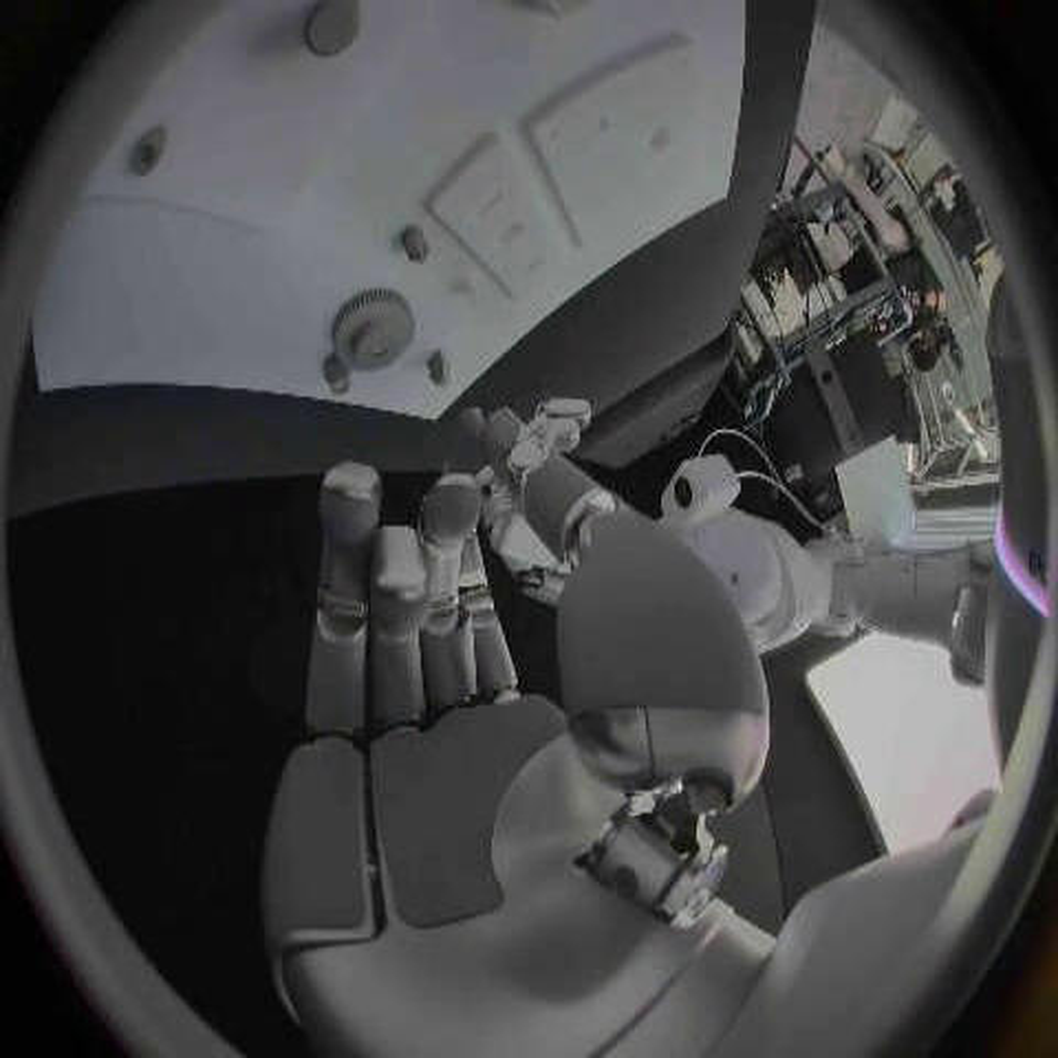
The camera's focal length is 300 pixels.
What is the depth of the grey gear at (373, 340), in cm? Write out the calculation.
Physical size ≈ 4.9 cm
Edges: (373, 289), (373, 371)
Size in pixels = 371 - 289 = 82 px
Distance from the camera = focal length × physical size / size in pixels = 300 × 4.9 / 82 = 17.9 cm
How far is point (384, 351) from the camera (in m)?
0.186
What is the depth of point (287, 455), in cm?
24.8
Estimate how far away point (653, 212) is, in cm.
18.2
